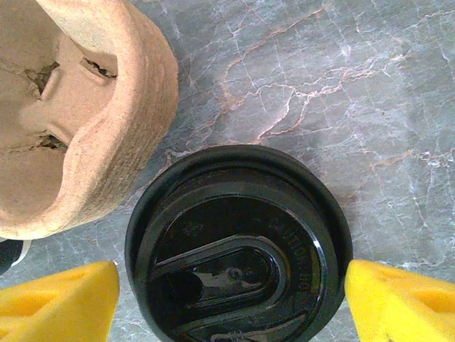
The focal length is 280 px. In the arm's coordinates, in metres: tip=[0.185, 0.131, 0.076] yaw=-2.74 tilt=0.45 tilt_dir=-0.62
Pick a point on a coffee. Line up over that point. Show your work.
Coffee: pixel (239, 250)
Going straight down, the gripper lands at: (235, 267)
Offset right in the picture ≈ 0.002 m
Offset up in the picture ≈ 0.007 m
Picture right, in the arm's axes = (cos(yaw), sin(yaw)) = (cos(-2.74), sin(-2.74)) = (-0.920, -0.391)
Picture up, in the arm's axes = (-sin(yaw), cos(yaw)) = (0.391, -0.920)
Move = offset right * picture right + offset up * picture up = 0.002 * (-0.920, -0.391) + 0.007 * (0.391, -0.920) = (0.001, -0.007) m
New position = tip + move = (0.185, 0.131) + (0.001, -0.007) = (0.186, 0.124) m
Length of the move = sqrt(0.001^2 + (-0.007)^2) = 0.007 m
Lined up before moving (within 0.02 m)? 0.007 < 0.02, so yes
